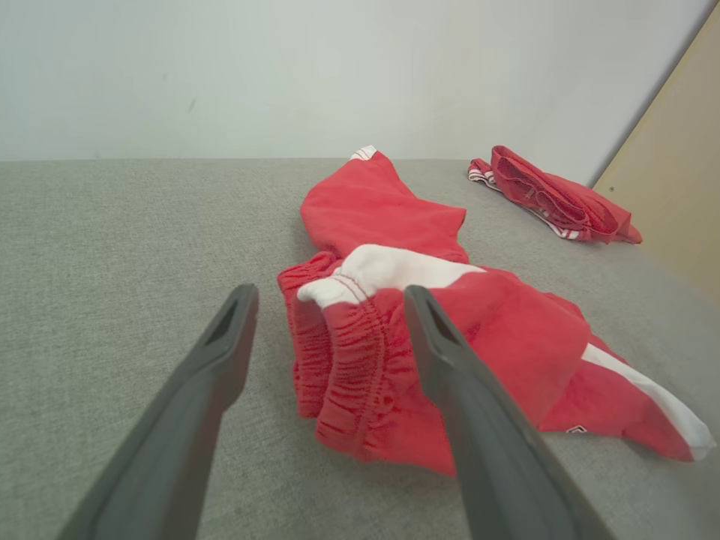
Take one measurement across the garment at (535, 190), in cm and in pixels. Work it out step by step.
Actual span ≈ 20.6 cm
Opposite edges: (478, 159), (627, 241)
Span in pixels = sqrt((627 - 478)^2 + (241 - 159)^2) = 170 px
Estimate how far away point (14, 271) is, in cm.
18.2
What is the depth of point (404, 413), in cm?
11.9
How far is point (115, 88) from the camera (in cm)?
42.3
